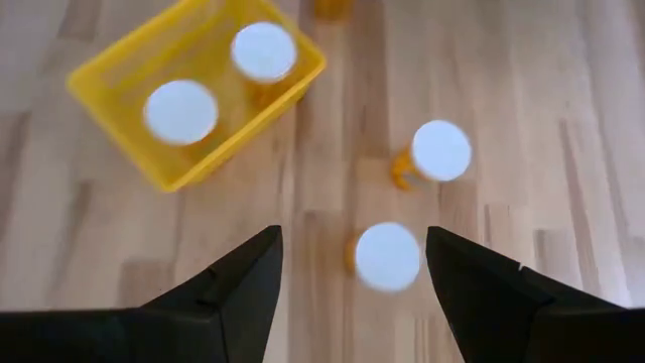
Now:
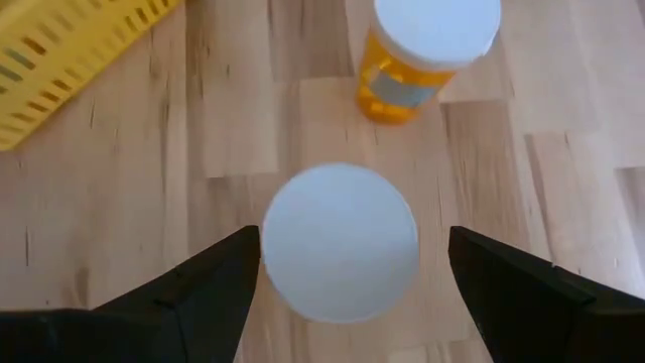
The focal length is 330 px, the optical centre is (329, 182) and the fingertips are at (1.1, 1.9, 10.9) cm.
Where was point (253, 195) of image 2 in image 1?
[329, 223]
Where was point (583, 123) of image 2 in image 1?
[519, 200]
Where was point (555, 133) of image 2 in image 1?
[502, 205]
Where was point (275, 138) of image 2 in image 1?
[342, 192]
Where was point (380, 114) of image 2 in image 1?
[404, 185]
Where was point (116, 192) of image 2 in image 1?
[251, 216]
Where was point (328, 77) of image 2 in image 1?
[375, 158]
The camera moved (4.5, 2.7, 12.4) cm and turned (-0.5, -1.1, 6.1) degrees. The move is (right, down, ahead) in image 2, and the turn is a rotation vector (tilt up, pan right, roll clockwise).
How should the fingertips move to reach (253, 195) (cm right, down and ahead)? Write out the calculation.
Same point in image 1: (329, 223)
Lens distortion: small
With the camera's turn undone = (329, 223) rotated by (0.5, 1.1, -6.1) degrees = (340, 220)
Shift in x = 340 - 253 = 87 px
Pixels from centre = 340 - 329 = 11 px
Depth = (focal length · move right - pixels from centre · move ahead) / shift = (330 · 4.5 - 11 · 12.4) / 87 = (1485 - 136.4) / 87 = 1348.6 / 87 = 15.5 cm
Right of the camera = (x - centre x) · depth / focal length = (253 - 329) · 15.5 / 330 = -3.6 cm
Down from the camera = (y - centre y) · depth / focal length = (195 - 182) · 15.5 / 330 = 0.6 cm
Offset = (right, down, depth) - fingertips = (-3.6, 0.6, 15.5) - (1.1, 1.9, 10.9) = (-4.7, -1.3, 4.6) cm
Is that point where the fingertips would close? no
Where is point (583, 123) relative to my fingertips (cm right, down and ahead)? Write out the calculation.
Same point in image 1: (519, 200)
Lens distortion: small
With the camera's turn undone = (519, 200) rotated by (0.5, 1.1, -6.1) degrees = (528, 176)
Shift in x = 528 - 583 = -55 px
Pixels from centre = 528 - 329 = 199 px
Depth = (focal length · move right - pixels from centre · move ahead) / shift = (330 · 4.5 - 199 · 12.4) / (-55) = (1485 - 2467.6) / (-55) = -982.6 / (-55) = 17.9 cm
Right of the camera ≈ 14.0 cm
Down from the camera ≈ -3.3 cm
Offset = (right, down, depth) - fingertips = (14.0, -3.3, 17.9) - (1.1, 1.9, 10.9) = (12.9, -5.2, 7.0) cm
Is that point where the fingertips would close? no
